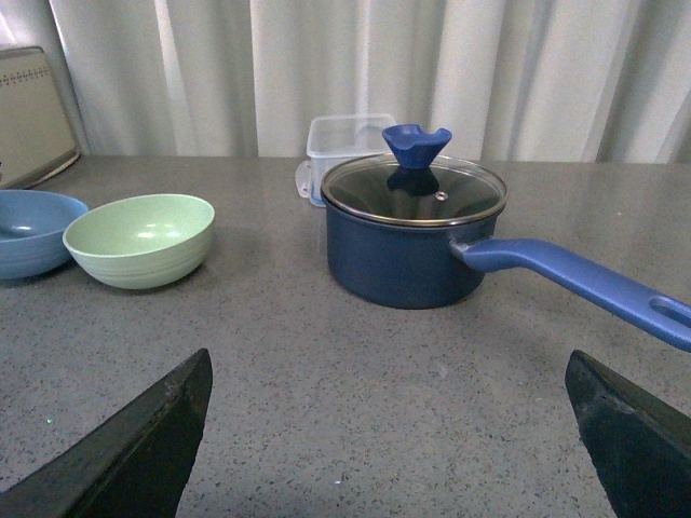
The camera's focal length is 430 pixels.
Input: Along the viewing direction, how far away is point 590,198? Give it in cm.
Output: 61.2
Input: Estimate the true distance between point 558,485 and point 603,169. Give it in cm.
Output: 62.9
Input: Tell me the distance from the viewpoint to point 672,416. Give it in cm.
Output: 7.6
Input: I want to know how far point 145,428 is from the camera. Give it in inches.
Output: 2.8
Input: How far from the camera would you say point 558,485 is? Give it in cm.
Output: 24.4
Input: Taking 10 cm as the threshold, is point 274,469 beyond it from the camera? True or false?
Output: True.
